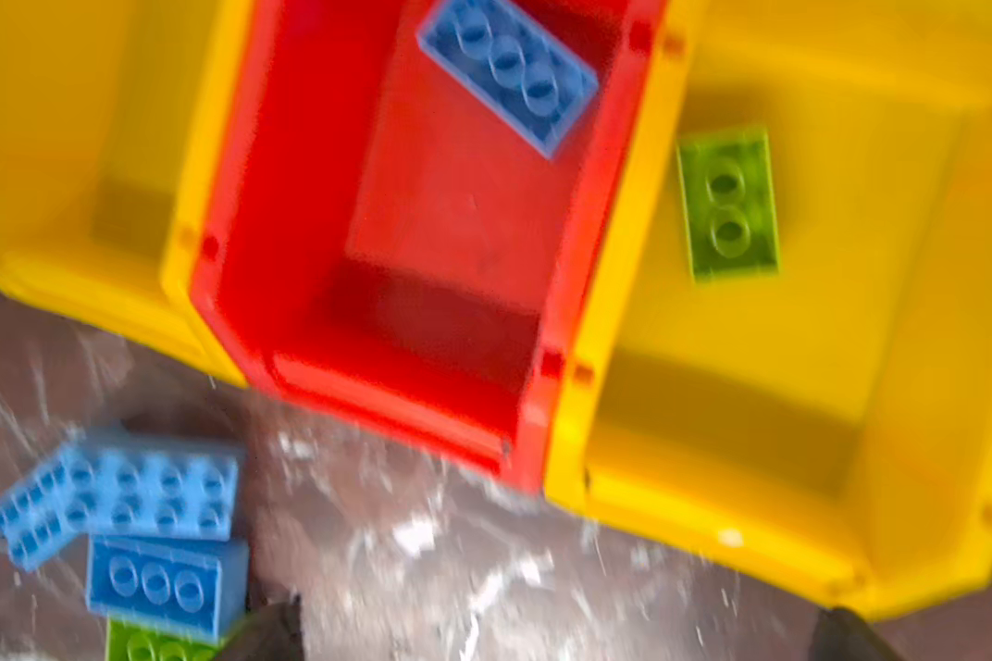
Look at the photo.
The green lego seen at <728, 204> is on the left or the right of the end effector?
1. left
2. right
2. right
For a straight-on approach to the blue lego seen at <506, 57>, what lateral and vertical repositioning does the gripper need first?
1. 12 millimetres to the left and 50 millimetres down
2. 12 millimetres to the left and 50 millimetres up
2. 12 millimetres to the left and 50 millimetres up
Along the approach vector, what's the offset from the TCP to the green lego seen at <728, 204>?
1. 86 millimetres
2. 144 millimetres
2. 144 millimetres
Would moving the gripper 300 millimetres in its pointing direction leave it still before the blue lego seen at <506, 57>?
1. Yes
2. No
2. No
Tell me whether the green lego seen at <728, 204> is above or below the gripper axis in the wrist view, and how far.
10 millimetres up
